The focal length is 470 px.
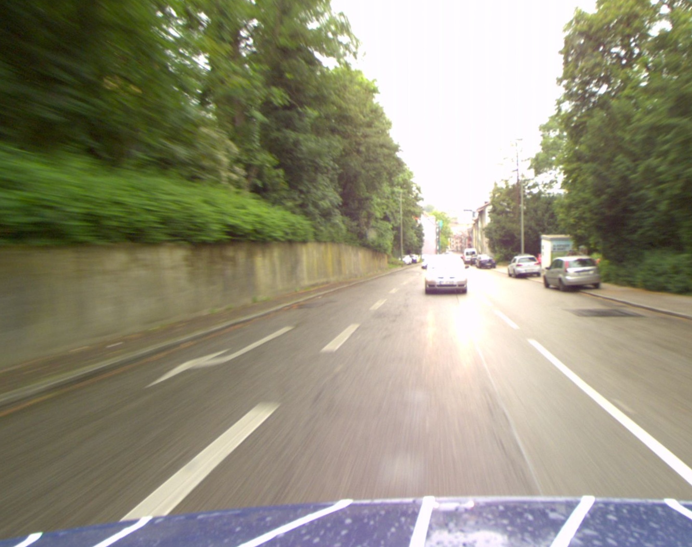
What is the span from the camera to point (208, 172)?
52.2ft

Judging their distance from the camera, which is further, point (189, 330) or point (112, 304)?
point (189, 330)

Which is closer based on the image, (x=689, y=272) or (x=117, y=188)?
(x=117, y=188)

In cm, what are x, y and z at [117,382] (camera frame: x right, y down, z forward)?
(-321, 158, 765)

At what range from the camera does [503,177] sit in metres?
59.4

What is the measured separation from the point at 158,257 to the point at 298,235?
9.53 metres

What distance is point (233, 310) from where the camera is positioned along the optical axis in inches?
596

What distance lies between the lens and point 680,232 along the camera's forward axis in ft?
49.3

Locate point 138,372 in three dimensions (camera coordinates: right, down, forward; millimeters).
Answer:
(-3173, 1564, 8284)

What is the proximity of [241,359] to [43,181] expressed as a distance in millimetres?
4413

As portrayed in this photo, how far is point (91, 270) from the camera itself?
9.62 m

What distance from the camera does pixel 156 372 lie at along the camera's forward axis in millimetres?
8137

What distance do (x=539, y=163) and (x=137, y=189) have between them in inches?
2052

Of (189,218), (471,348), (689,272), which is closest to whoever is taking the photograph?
(471,348)

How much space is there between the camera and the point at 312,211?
75.0 ft

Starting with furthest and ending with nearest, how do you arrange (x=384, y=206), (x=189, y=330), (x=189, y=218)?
(x=384, y=206) → (x=189, y=218) → (x=189, y=330)

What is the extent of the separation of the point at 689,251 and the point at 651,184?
477 cm

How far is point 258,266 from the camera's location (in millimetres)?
17205

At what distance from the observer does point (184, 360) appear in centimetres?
893

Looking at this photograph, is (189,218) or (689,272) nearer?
(189,218)

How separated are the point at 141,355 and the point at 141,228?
119 inches

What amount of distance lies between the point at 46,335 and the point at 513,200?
203 ft

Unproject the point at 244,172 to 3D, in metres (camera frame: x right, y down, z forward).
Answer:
(-3.66, -3.89, 19.08)
